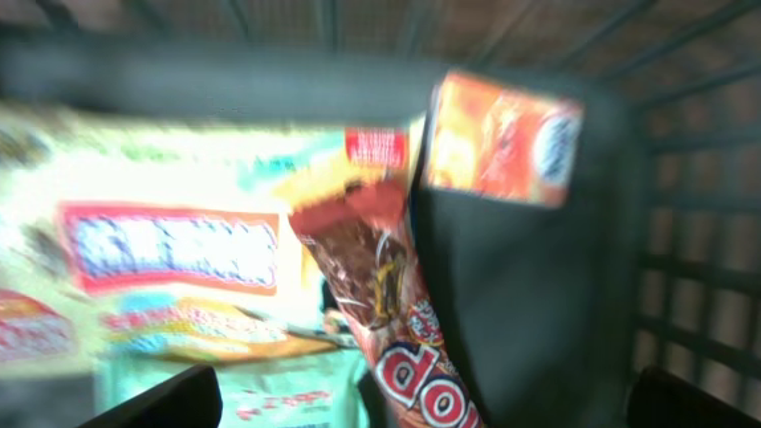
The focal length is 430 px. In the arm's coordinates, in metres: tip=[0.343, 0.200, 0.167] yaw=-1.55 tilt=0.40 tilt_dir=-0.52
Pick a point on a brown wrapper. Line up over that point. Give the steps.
Brown wrapper: pixel (390, 330)
Spot straight below the gripper: (369, 288)
Offset right in the image ≈ 0.010 m
Offset up in the image ≈ -0.021 m
Image right, in the arm's axes = (cos(yaw), sin(yaw)) = (cos(-1.55), sin(-1.55)) = (0.021, -1.000)
Image up, in the arm's axes = (-sin(yaw), cos(yaw)) = (1.000, 0.021)
Move = offset right × image right + offset up × image up = 0.010 × (0.021, -1.000) + (-0.021) × (1.000, 0.021) = (-0.021, -0.010) m
New position = tip + move = (0.343, 0.200) + (-0.021, -0.010) = (0.322, 0.190) m
Length of the move = √((-0.021)² + (-0.010)²) = 0.023 m
Already lined up (within 0.02 m)? 0.023 ≥ 0.02, so no
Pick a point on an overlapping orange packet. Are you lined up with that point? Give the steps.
Overlapping orange packet: pixel (504, 133)
Spot straight below the gripper: (369, 288)
Offset right in the image ≈ 0.076 m
Offset up in the image ≈ 0.076 m
Image right, in the arm's axes = (cos(yaw), sin(yaw)) = (cos(-1.55), sin(-1.55)) = (0.021, -1.000)
Image up, in the arm's axes = (-sin(yaw), cos(yaw)) = (1.000, 0.021)
Move = offset right × image right + offset up × image up = 0.076 × (0.021, -1.000) + 0.076 × (1.000, 0.021) = (0.078, -0.074) m
New position = tip + move = (0.343, 0.200) + (0.078, -0.074) = (0.421, 0.126) m
Length of the move = √(0.078² + (-0.074)²) = 0.108 m
Lined up (within 0.02 m)? 0.108 ≥ 0.02, so no
